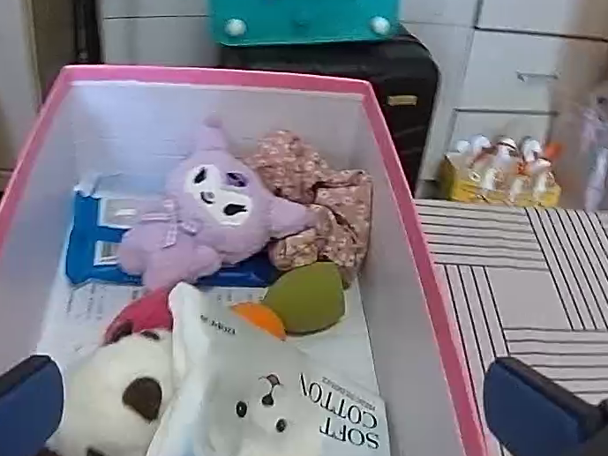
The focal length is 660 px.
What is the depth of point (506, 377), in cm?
12.7
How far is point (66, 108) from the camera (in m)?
0.414
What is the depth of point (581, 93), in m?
1.317
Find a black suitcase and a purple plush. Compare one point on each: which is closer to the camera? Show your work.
Black suitcase: at (402, 70), depth ≈ 101.8 cm
Purple plush: at (216, 217), depth ≈ 39.2 cm
Depths: 39.2 < 101.8
Closer: purple plush
